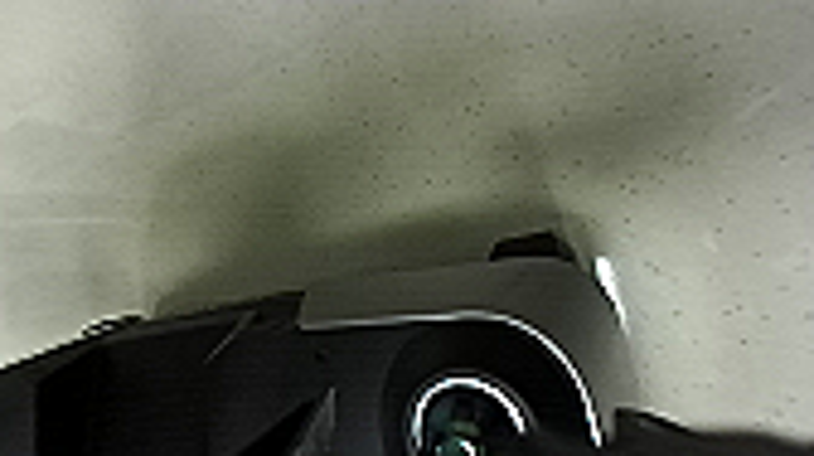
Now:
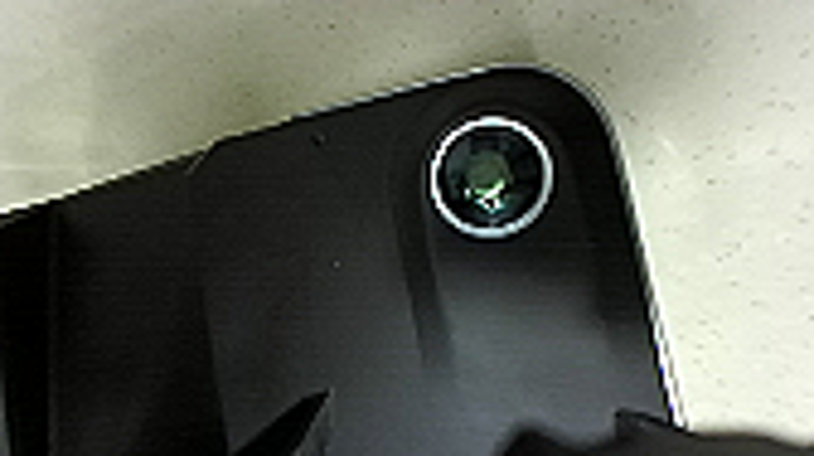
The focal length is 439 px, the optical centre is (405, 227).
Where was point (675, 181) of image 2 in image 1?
[701, 339]
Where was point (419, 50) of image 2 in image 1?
[443, 186]
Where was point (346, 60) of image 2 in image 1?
[375, 190]
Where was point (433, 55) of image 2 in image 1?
[455, 196]
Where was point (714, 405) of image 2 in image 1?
out of view
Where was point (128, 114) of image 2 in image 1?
[181, 224]
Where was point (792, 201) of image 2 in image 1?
out of view
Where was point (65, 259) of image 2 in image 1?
[103, 399]
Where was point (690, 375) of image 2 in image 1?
out of view
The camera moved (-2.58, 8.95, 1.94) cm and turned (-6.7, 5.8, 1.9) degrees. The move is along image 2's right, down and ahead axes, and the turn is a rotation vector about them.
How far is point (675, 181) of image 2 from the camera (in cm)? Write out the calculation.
Match in image 1: (701, 339)
Lens distortion: small
Without the rotation = (701, 339) rotated by (6.7, -5.8, -1.9) degrees = (638, 272)
Disparity in y = 272 - 181 = 91 px
Pixels from centre = 272 - 227 = 45 px
Depth = (focal length * move down - pixels from centre * move ahead) / disparity = (439 * 8.95 - 45 * 1.94) / 91 = (3929.05 - 87.3) / 91 = 3841.75 / 91 = 42.2 cm
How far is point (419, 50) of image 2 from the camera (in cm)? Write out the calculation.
Match in image 1: (443, 186)
Lens distortion: small
Without the rotation = (443, 186) rotated by (6.7, -5.8, -1.9) degrees = (396, 133)
Disparity in y = 133 - 50 = 83 px
Pixels from centre = 133 - 227 = -94 px
Depth = (focal length * move down - pixels from centre * move ahead) / disparity = (439 * 8.95 - (-94) * 1.94) / 83 = (3929.05 - (-182.36)) / 83 = 4111.41 / 83 = 49.5 cm
